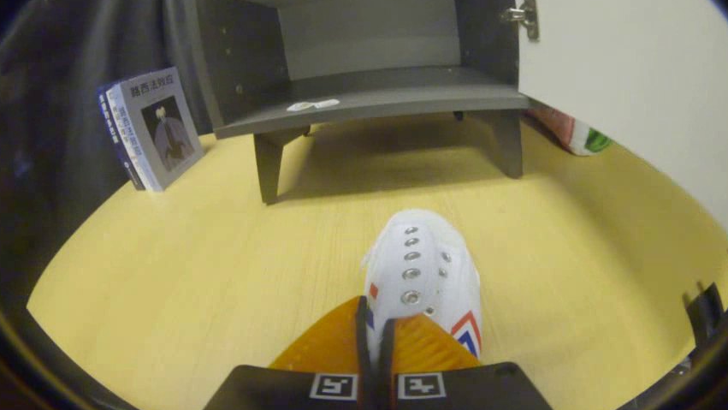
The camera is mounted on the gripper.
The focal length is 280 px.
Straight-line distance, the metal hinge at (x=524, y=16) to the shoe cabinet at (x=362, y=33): 328 mm.
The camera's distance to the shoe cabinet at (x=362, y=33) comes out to 421 mm.
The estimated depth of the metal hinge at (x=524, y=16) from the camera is 177 mm.
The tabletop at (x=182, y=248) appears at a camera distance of 306 mm.
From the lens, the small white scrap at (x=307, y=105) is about 281 mm away.
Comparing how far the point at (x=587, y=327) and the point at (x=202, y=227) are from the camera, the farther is the point at (x=202, y=227).
